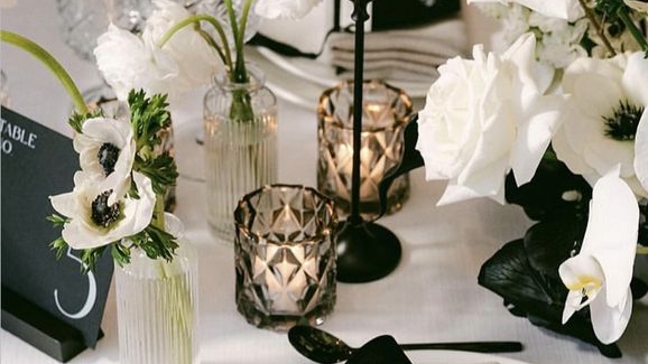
the black spoon seen at (342, 352) measured length = 150mm
the black spoon seen at (342, 352) breadth = 36mm
the clear glass bud vase seen at (159, 327) depth from viewpoint = 1143mm
